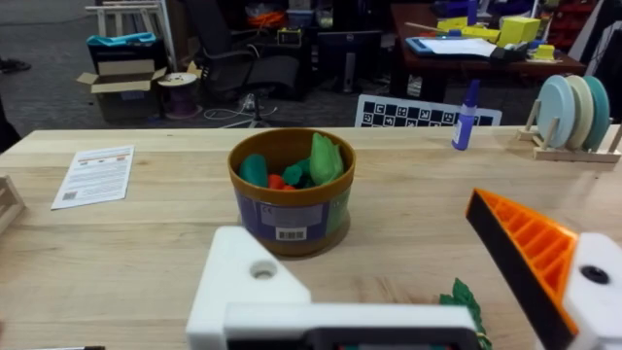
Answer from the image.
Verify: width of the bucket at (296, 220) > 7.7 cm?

yes

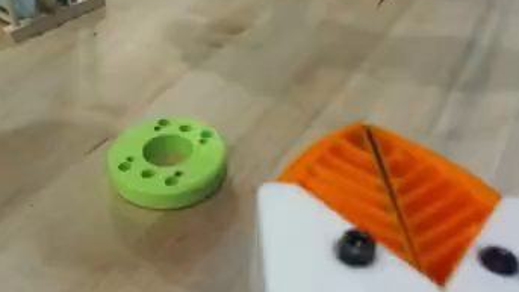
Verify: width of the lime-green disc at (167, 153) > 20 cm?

no

